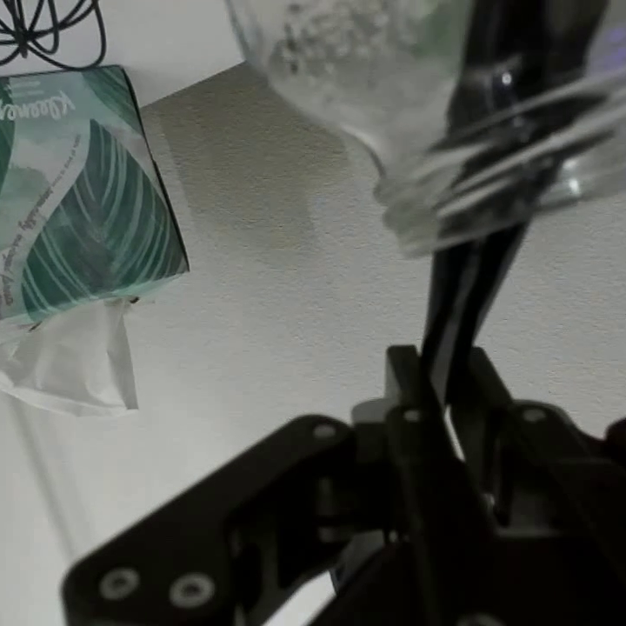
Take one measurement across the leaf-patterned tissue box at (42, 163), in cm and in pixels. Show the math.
True span: about 12.4 cm
Edges: (17, 76), (83, 302)
Span in the image = sqrt((83 - 17)^2 + (302 - 76)^2) = 235 px
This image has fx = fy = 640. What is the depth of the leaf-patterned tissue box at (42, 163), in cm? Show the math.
Distance = focal length * true span / span in the image = 640 * 12.4 / 235 = 33.8 cm
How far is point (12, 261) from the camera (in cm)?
33.3
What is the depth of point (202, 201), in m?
0.648
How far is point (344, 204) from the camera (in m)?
0.617
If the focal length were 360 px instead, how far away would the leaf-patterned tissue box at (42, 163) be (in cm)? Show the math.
Distance = focal length * true span / span in the image = 360 * 12.4 / 235 = 19.0 cm
